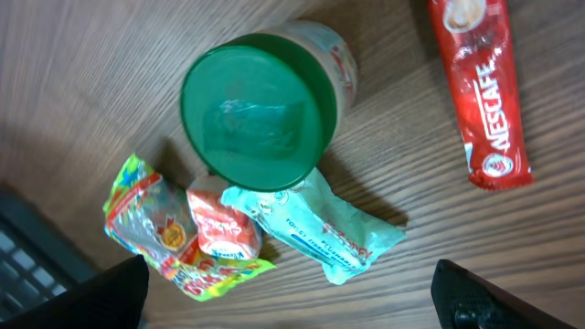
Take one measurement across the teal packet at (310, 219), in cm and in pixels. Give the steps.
Physical size ~ 5.0 cm
Endpoints: (291, 246), (331, 191)
Size in the image = sqrt((331 - 291)**2 + (246 - 191)**2) = 68 px
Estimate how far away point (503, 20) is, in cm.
13.7
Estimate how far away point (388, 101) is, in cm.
18.0
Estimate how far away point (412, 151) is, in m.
0.19
